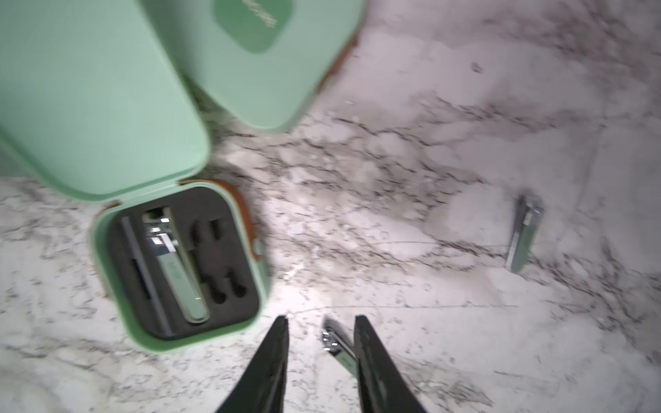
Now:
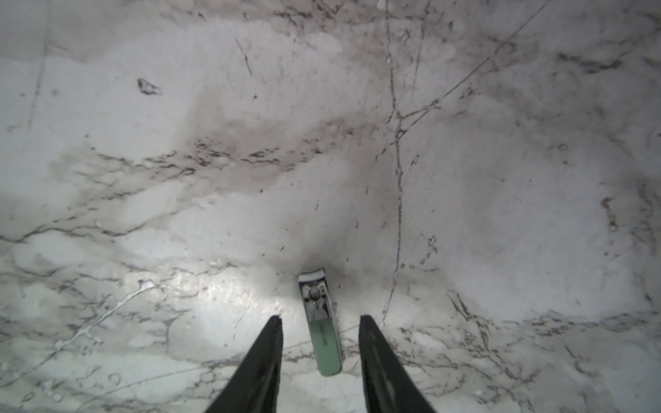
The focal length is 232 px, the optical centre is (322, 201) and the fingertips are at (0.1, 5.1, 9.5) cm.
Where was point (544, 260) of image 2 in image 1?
out of view
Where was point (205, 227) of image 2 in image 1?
[474, 153]
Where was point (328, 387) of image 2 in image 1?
[506, 282]
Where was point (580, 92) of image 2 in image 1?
out of view
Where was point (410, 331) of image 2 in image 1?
[569, 258]
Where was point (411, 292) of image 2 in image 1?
[578, 230]
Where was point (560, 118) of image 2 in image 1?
out of view
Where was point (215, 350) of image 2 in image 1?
[448, 234]
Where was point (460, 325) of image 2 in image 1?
[602, 263]
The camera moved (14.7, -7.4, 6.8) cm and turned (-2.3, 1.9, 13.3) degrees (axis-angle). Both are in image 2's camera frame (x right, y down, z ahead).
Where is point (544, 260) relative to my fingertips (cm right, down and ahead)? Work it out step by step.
Match in image 1: out of view, so can't triangulate
Depth by eye ≈ 12.1 cm
Right of the camera ≈ 11.6 cm
Down from the camera ≈ 2.9 cm
Offset = (right, down, depth) - fingertips = (11.6, 2.9, 12.1) - (0.1, 5.1, 9.5) = (11.5, -2.2, 2.6) cm
Between the fingers? no
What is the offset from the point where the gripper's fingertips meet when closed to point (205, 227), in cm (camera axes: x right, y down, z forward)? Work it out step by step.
Match in image 1: (474, 153)
Lens distortion: small
Corrected for the turn = (474, 153) rotated by (2.3, -1.9, -13.3) degrees = (449, 112)
Disparity in x = 449 - 205 = 244 px
Pixels from centre = 449 - 322 = 127 px
Depth = (focal length * move right - pixels from centre * move ahead) / disparity = (232 * 14.7 - 127 * 6.8) / 244 = (3410.4 - 863.6) / 244 = 2546.8 / 244 = 10.4 cm
Right of the camera = (x - centre x) * depth / focal length = (205 - 322) * 10.4 / 232 = -5.2 cm
Down from the camera = (y - centre y) * depth / focal length = (227 - 201) * 10.4 / 232 = 1.2 cm
Offset = (right, down, depth) - fingertips = (-5.2, 1.2, 10.4) - (0.1, 5.1, 9.5) = (-5.3, -3.9, 0.9) cm
Between the fingers? no
